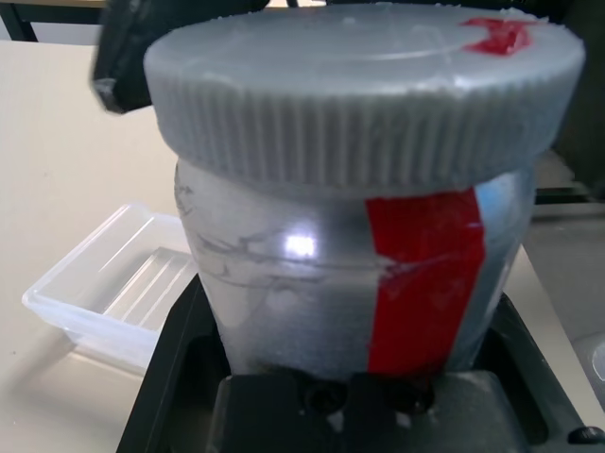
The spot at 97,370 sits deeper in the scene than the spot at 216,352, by twelve centimetres.
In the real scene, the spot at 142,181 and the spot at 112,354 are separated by nineteen centimetres, point to point.
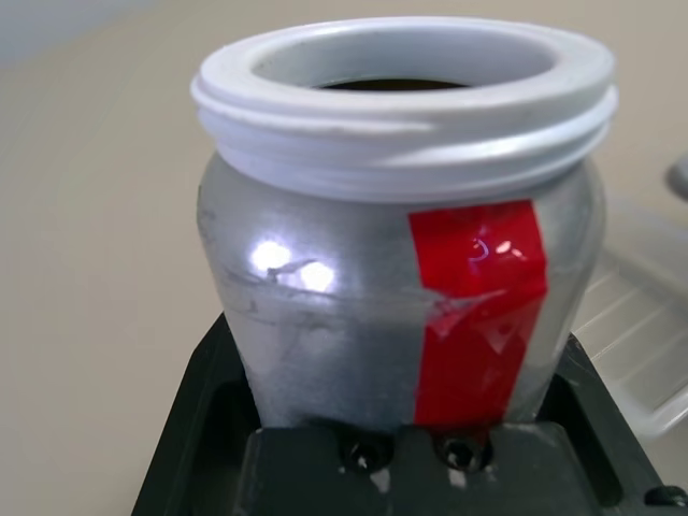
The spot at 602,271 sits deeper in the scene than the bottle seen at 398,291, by seventeen centimetres.
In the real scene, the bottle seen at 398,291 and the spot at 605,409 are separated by five centimetres, point to point.
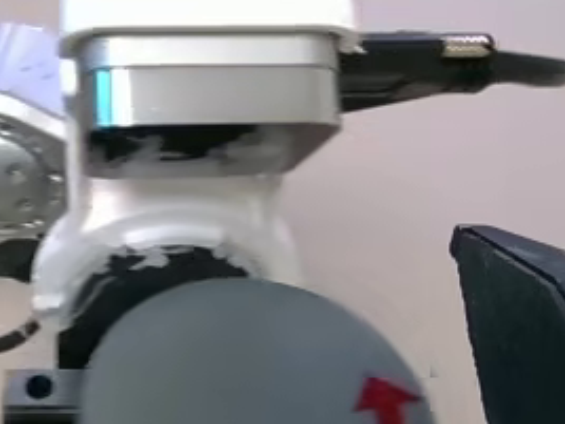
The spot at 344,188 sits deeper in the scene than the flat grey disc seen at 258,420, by thirty-six centimetres.
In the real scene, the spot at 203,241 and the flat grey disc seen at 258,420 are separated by eight centimetres, point to point.
